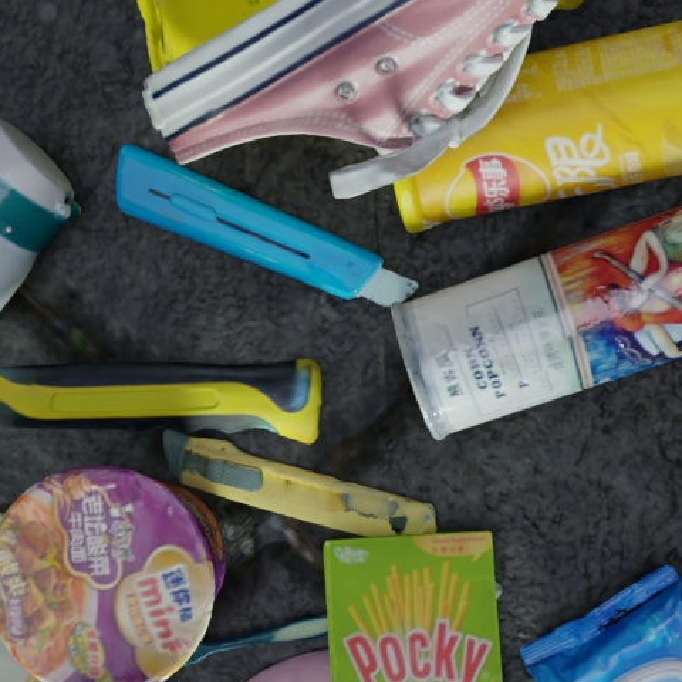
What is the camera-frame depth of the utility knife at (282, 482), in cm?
68.3
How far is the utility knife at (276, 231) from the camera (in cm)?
66.1
